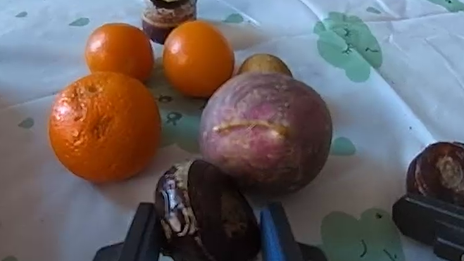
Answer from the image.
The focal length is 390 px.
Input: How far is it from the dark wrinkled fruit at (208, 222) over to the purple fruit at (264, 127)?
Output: Approximately 3.5 centimeters
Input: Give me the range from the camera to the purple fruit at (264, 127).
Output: Approximately 12.0 centimeters
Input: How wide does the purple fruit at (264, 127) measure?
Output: Approximately 4.7 centimeters
